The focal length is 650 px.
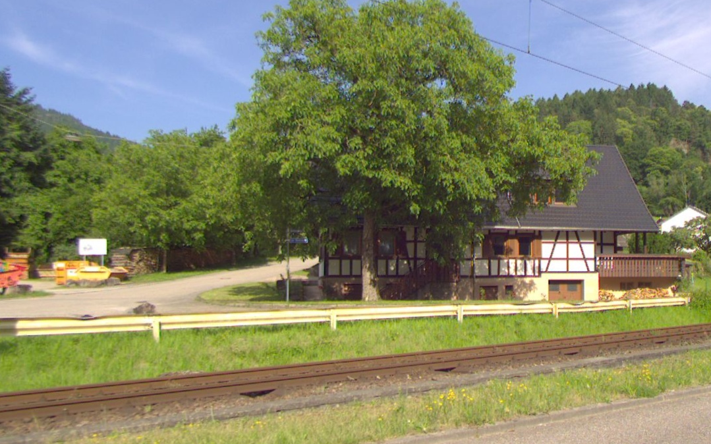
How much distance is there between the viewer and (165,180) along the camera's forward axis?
52.2m

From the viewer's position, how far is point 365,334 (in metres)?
15.3

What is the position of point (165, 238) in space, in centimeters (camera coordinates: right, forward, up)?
(-1324, 4859, -119)

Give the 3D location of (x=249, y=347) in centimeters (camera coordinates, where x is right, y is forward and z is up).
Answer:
(-214, 1367, -248)

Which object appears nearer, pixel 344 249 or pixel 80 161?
pixel 344 249

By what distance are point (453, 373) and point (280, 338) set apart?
228 inches

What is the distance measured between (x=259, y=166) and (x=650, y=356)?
16899 mm

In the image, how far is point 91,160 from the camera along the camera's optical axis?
241 feet

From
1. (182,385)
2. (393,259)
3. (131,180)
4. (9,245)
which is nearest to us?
(182,385)

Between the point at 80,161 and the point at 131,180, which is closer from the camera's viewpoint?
the point at 131,180

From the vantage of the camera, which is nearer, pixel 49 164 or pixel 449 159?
pixel 449 159

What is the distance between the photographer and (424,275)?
3275 cm

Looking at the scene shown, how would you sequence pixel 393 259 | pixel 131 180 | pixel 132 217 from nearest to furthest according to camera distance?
pixel 393 259 < pixel 132 217 < pixel 131 180

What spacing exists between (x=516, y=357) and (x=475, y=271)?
914 inches

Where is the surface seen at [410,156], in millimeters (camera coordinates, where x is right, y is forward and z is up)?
(1993, 23046, 2203)

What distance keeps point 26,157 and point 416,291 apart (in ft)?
171

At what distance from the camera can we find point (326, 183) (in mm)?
27877

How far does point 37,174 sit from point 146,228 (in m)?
31.1

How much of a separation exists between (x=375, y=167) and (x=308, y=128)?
3764 mm

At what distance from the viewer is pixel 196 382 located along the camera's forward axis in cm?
966

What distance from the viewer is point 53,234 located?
69.6m

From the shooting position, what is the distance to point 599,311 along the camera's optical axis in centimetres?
2087

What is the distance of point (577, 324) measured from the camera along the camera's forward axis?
62.9ft
